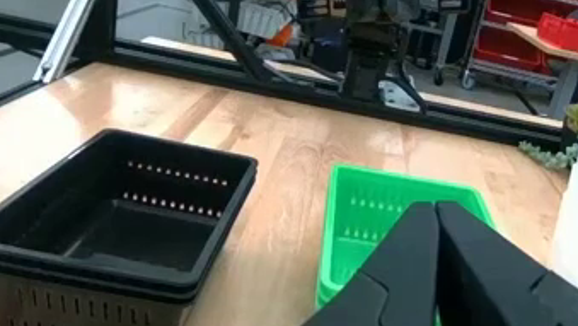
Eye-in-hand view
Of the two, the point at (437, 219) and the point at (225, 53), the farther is the point at (225, 53).
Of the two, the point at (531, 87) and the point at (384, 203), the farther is the point at (531, 87).
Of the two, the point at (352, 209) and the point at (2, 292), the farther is the point at (352, 209).
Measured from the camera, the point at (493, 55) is 345 cm away.
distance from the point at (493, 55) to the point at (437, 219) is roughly 367 cm
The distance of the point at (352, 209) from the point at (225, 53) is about 50 cm.
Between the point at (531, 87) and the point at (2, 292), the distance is 365 cm.
